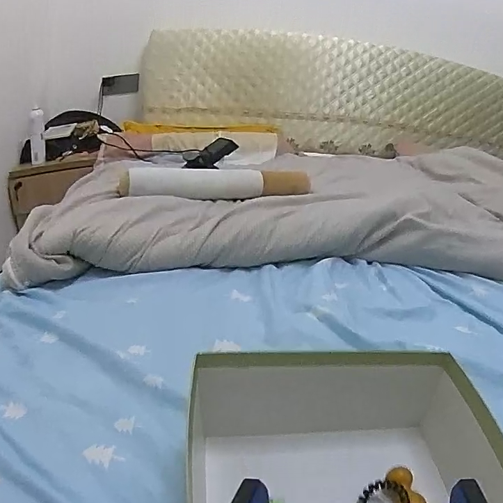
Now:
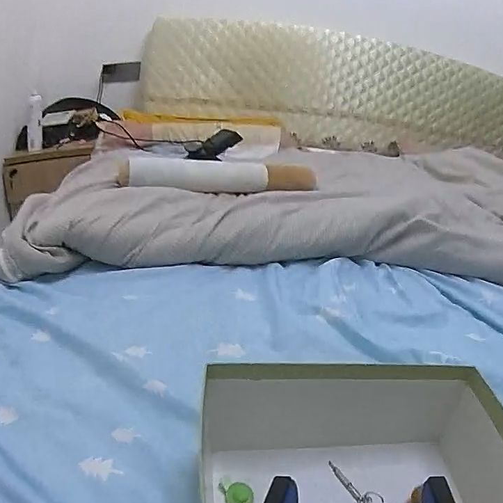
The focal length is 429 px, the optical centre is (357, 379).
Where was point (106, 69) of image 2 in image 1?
[106, 82]
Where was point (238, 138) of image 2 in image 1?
[235, 146]
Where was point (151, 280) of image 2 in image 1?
[151, 284]
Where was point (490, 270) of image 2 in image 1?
[480, 266]
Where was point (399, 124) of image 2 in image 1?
[395, 125]
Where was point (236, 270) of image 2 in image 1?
[232, 273]
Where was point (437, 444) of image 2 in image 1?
[418, 428]
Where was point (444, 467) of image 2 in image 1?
[426, 449]
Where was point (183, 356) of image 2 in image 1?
[180, 352]
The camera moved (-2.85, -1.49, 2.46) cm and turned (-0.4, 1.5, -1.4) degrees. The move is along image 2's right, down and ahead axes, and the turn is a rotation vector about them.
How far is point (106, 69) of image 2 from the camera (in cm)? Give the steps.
In image 1: (106, 82)
Lens distortion: too large to triangulate
Depth by eye: about 112.6 cm
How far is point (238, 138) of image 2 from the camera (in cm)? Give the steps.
In image 1: (235, 146)
Lens distortion: too large to triangulate
Depth by eye: about 86.4 cm
